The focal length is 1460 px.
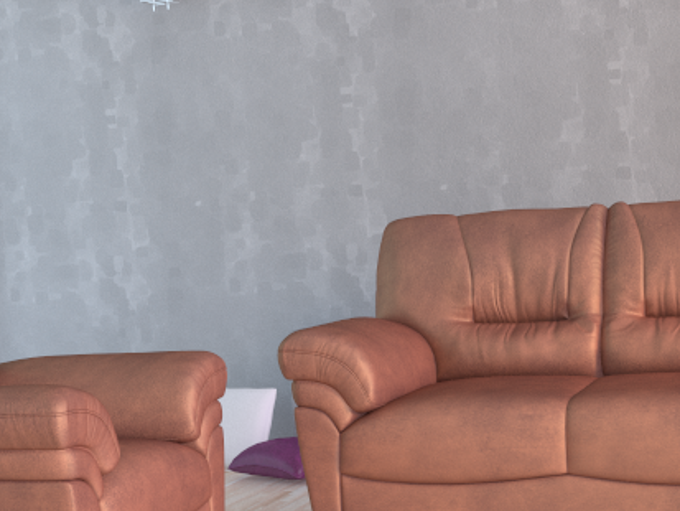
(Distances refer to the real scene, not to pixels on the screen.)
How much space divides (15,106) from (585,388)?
3225mm

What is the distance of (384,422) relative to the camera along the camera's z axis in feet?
13.2

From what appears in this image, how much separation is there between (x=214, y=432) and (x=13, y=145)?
2.84 metres

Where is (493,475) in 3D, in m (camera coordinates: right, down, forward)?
(0.41, 0.59, 3.93)

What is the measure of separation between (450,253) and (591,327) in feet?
1.73

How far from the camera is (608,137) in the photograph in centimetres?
554

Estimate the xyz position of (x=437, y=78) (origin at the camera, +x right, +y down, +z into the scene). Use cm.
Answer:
(37, -68, 575)

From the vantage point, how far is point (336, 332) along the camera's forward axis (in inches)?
163

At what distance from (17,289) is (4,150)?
61 centimetres

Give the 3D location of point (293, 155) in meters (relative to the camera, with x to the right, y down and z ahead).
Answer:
(-0.19, -0.40, 5.95)

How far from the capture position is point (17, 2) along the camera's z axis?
6333 mm

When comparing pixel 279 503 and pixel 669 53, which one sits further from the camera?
pixel 669 53

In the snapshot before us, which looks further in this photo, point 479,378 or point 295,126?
point 295,126

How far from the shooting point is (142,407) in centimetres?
379

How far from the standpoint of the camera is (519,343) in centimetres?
450

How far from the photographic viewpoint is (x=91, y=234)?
6.26m

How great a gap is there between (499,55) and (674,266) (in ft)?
4.92

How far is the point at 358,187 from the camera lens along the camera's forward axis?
5864 millimetres

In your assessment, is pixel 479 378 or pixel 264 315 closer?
pixel 479 378

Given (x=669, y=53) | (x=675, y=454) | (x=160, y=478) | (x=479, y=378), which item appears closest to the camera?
(x=160, y=478)

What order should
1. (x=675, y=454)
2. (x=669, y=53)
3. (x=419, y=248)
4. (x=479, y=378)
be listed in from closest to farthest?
(x=675, y=454), (x=479, y=378), (x=419, y=248), (x=669, y=53)

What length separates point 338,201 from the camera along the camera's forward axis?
5.89 m

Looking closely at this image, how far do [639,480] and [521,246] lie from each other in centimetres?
106
